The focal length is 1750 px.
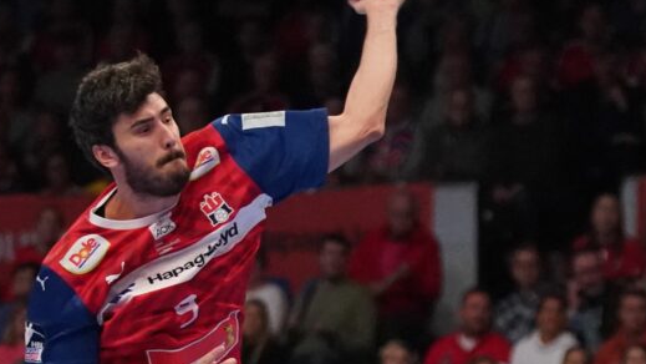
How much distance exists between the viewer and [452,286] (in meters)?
12.1

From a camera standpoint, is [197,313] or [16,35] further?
[16,35]

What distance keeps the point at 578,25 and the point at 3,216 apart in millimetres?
4737

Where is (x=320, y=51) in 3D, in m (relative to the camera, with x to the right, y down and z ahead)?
(-0.02, -1.01, 13.61)

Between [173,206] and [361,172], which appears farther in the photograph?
[361,172]

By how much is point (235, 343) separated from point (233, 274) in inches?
9.2

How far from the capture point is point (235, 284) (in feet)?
18.6

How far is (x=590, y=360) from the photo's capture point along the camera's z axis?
10534 mm

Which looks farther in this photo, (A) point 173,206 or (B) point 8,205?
(B) point 8,205

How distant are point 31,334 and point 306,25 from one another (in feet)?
31.4

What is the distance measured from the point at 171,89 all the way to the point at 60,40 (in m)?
1.85

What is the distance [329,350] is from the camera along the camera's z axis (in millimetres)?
11440

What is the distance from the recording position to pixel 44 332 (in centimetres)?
540

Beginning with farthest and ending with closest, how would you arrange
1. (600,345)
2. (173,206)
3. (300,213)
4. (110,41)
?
(110,41), (300,213), (600,345), (173,206)

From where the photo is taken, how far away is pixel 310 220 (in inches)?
493

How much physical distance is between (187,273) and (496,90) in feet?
25.0

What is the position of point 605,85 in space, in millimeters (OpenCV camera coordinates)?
(1980, -676, 12229)

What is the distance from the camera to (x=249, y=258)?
5.73m

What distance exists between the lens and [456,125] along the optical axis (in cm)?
1226

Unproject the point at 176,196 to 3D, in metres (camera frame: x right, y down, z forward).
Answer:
(-0.46, 0.05, 5.52)

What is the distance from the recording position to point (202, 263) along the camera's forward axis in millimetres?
5573

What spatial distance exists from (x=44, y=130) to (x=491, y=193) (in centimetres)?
434

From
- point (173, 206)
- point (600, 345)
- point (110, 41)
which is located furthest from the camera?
point (110, 41)
